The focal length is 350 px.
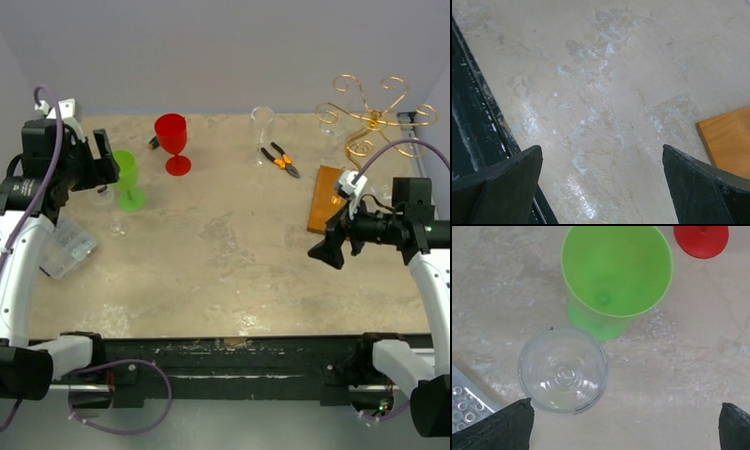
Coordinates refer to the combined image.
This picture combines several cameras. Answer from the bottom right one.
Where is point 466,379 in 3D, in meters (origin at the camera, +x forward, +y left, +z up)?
(0.368, 0.133, -0.042)

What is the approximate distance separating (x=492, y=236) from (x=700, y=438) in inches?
13.45

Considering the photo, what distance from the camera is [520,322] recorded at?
41.4cm

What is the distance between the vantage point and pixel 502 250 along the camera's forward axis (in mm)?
424

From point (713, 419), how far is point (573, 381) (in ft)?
0.891

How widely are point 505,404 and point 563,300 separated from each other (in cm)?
13.4

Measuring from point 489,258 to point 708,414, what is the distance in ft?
1.037

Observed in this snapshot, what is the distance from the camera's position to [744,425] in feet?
0.351

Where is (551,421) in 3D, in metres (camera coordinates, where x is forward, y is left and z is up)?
(0.400, 0.054, -0.093)

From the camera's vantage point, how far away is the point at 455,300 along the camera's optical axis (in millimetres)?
412

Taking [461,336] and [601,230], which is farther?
[461,336]

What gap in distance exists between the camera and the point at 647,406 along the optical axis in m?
0.410

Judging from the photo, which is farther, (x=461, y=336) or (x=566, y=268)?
(x=461, y=336)

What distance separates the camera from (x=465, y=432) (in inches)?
4.28

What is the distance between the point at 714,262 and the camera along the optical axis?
444 mm

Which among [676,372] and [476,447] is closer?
[476,447]

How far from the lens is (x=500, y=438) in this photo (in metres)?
0.114

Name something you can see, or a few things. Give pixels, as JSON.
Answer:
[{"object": "clear wine glass", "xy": [563, 370]}]
